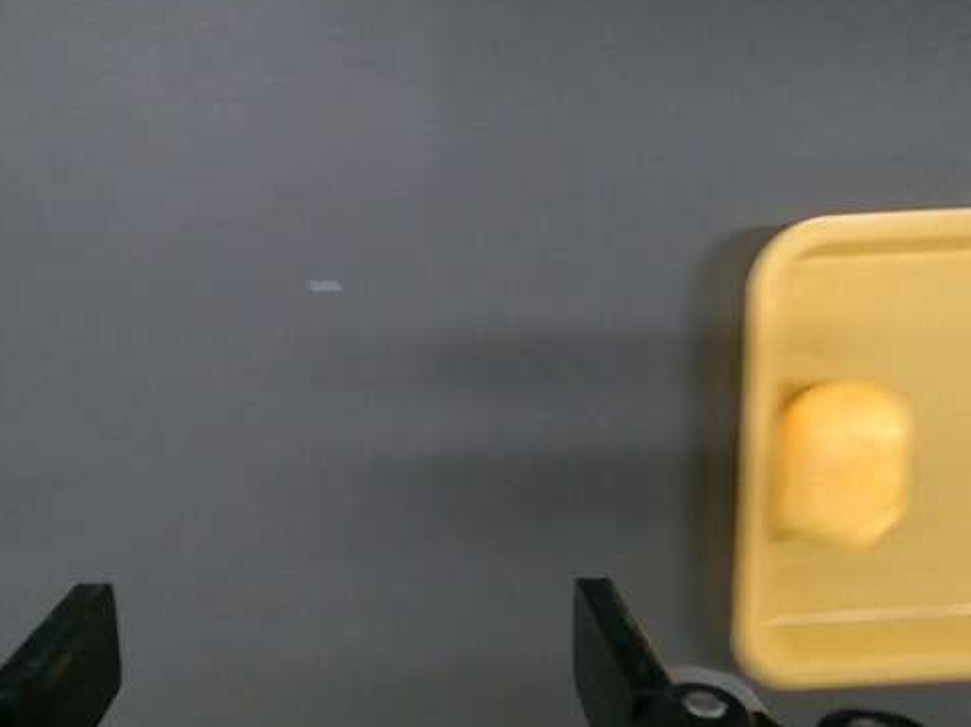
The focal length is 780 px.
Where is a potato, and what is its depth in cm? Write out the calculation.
Position in the image: (845, 460)
Edge pixels: (832, 545), (851, 381)
Span in the image = √((851 − 832)² + (545 − 381)²) = 165 px
Actual span ≈ 8.4 cm
Distance from the camera = focal length × actual span / span in the image = 780 × 8.4 / 165 = 39.7 cm
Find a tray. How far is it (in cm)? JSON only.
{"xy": [955, 349], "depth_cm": 42.5}
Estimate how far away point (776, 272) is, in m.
0.385
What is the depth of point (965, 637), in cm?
44.3
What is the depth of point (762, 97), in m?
0.402
